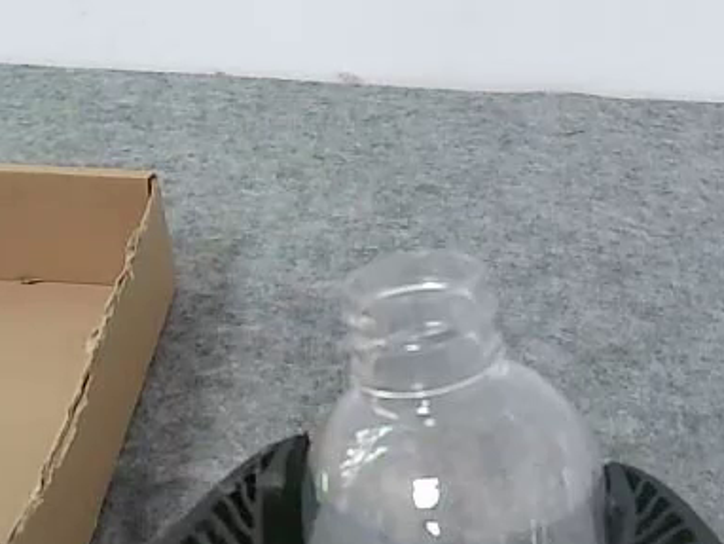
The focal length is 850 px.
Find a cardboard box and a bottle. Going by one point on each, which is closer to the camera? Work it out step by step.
Cardboard box: pixel (8, 289), depth ~ 32.7 cm
Bottle: pixel (459, 522), depth ~ 12.1 cm
Compare the depths: 12.1 < 32.7
Closer to the camera: bottle
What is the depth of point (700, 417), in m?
0.309
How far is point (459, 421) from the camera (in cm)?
13.0
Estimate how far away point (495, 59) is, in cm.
46.1
